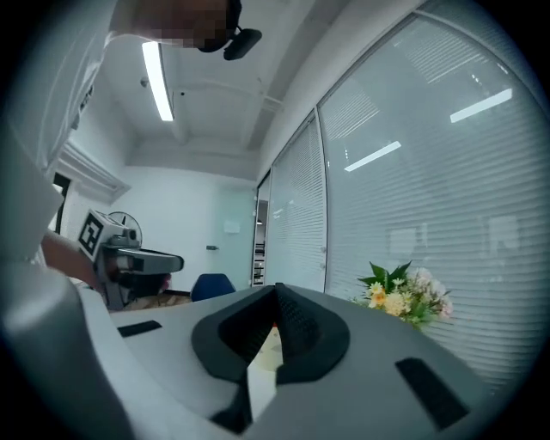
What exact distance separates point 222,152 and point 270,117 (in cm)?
131.1

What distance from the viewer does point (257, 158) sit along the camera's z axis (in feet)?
9.717

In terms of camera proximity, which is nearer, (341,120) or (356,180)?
(356,180)

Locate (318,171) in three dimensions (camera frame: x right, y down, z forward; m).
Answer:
(0.309, -0.351, 0.872)

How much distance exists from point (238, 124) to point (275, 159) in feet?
4.904

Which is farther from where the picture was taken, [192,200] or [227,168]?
[227,168]

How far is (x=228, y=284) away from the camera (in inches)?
51.19

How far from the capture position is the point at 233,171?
8.824ft

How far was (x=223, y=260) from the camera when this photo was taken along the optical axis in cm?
236.4

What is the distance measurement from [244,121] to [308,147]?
1986mm

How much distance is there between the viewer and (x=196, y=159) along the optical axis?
2423mm

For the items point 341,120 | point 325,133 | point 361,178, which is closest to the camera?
point 361,178

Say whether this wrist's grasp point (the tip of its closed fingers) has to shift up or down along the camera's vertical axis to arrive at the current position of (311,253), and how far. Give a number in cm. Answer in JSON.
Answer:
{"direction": "down", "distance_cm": 16.8}

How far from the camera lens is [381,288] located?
0.800ft

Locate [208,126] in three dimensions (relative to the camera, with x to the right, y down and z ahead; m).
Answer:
(-1.453, -2.042, 2.281)

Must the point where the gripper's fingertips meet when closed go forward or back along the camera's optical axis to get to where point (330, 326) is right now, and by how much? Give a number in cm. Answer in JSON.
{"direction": "back", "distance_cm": 5.3}

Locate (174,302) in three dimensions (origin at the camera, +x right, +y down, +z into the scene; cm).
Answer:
(-177.7, 143.6, 171.0)

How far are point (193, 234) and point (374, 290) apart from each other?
266.0cm

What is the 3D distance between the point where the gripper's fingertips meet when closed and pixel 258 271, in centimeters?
274.3

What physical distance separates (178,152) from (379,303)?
3585 millimetres

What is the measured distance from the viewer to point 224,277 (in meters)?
1.316

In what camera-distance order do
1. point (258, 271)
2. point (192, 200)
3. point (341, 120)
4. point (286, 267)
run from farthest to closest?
point (258, 271) > point (192, 200) > point (286, 267) > point (341, 120)

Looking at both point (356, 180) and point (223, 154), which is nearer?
point (356, 180)

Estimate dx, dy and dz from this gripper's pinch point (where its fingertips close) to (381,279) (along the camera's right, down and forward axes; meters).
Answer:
(0.289, 0.104, 0.162)

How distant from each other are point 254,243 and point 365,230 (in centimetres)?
231.3

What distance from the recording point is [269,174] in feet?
7.145

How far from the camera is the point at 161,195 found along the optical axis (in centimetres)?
207.5
